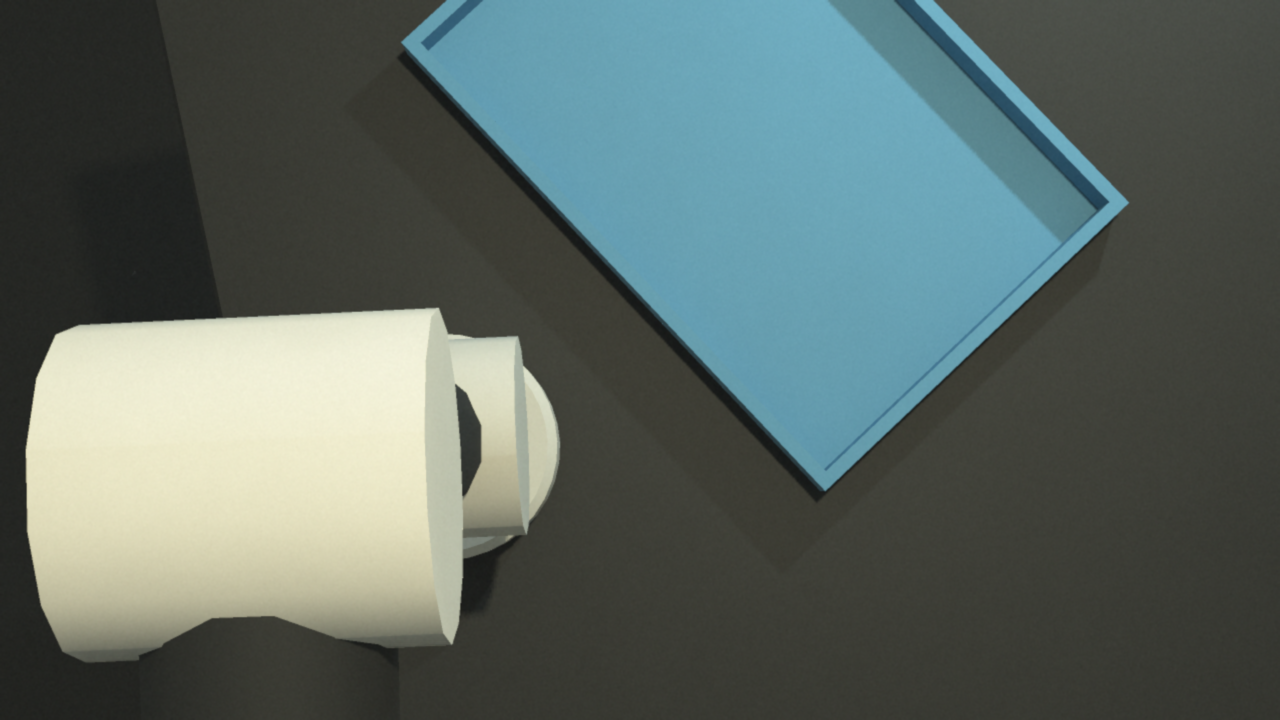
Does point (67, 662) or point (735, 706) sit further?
point (67, 662)

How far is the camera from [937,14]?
812mm

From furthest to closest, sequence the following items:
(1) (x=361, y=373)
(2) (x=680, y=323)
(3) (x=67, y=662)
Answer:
(3) (x=67, y=662), (2) (x=680, y=323), (1) (x=361, y=373)

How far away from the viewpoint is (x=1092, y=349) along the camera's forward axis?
2.701ft

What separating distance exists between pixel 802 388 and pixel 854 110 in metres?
0.131

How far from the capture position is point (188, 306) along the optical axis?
5.671 ft

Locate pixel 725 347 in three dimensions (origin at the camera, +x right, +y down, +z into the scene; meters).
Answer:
(0.039, -0.006, 0.820)

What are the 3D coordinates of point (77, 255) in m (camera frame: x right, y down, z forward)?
(-0.543, -0.101, 1.732)

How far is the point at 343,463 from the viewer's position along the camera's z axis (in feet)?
1.209

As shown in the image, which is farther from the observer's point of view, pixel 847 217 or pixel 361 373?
pixel 847 217

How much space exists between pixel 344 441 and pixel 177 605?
0.050 metres

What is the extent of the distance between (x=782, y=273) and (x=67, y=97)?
113.1 centimetres

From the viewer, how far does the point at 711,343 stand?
82.0 centimetres

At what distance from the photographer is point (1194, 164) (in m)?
0.830

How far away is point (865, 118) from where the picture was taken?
828mm

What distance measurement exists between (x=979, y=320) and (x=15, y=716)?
120.7 centimetres

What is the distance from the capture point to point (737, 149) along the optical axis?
82.7cm

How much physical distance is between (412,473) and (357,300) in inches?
18.37

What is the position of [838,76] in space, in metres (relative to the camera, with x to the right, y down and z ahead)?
(0.092, -0.131, 0.829)

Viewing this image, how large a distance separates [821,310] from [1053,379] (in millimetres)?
111

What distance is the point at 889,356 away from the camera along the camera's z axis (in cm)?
82.0

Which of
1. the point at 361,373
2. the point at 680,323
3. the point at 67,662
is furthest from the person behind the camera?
the point at 67,662

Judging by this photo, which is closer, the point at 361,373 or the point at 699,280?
the point at 361,373
